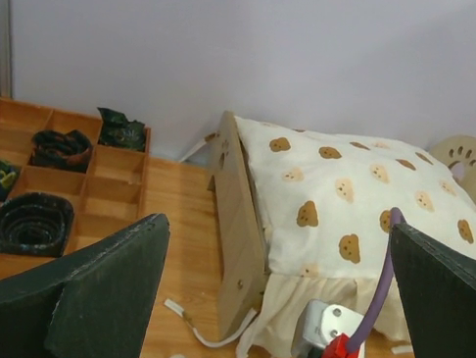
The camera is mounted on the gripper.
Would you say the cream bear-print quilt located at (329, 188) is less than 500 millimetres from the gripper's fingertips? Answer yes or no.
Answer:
yes
